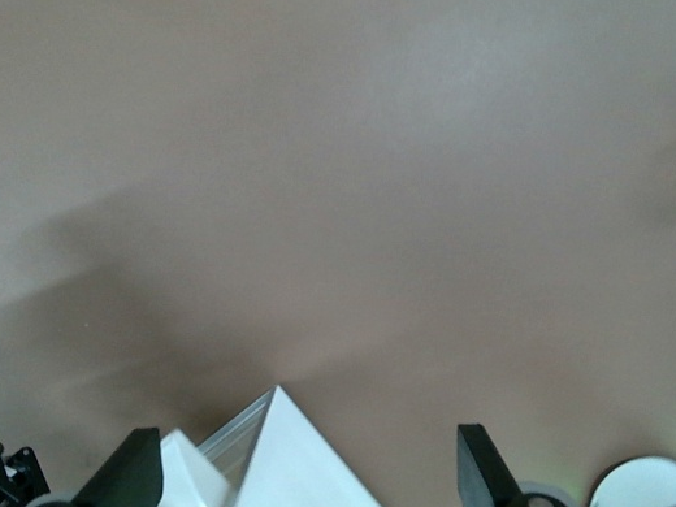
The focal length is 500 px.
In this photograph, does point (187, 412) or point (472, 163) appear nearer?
point (472, 163)

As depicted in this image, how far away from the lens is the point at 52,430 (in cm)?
66.2

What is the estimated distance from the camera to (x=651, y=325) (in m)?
0.634

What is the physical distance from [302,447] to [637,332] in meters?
0.445

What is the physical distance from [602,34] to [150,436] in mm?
658

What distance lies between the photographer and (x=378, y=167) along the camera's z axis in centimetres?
61.3

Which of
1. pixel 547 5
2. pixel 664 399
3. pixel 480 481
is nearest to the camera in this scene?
pixel 480 481

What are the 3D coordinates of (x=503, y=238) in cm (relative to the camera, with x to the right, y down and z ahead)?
(20.6, -1.8, 62.2)

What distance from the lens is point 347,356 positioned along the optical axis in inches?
25.35

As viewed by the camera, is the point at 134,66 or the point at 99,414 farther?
the point at 99,414

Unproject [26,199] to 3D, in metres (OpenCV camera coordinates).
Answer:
(-0.387, -0.067, 0.623)

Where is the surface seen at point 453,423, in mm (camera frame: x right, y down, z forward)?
(150, 221, 654)

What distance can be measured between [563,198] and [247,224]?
0.391 m

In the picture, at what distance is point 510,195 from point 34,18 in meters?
0.611

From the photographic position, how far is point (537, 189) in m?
0.614

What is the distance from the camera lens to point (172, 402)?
654mm

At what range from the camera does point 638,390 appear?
645 mm

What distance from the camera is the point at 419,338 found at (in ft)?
2.100

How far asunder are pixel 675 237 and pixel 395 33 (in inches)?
16.86

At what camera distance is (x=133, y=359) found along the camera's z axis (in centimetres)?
64.8

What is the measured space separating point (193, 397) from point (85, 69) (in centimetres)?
42.7

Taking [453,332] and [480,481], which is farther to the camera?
[453,332]

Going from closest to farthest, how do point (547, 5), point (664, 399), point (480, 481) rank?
1. point (480, 481)
2. point (547, 5)
3. point (664, 399)
